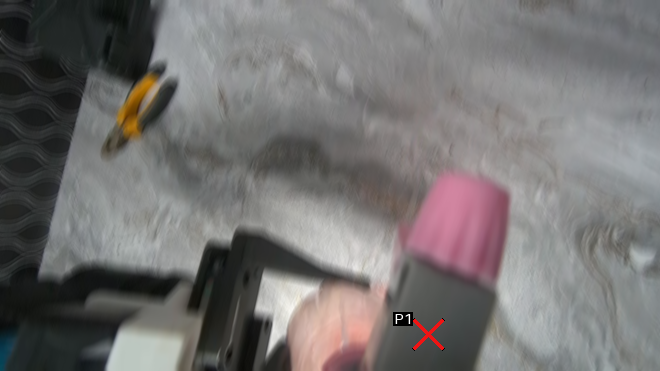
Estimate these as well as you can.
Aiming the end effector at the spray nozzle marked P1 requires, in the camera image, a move up.
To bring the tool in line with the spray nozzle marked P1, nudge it right.
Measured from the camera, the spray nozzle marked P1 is 4.9 cm away.
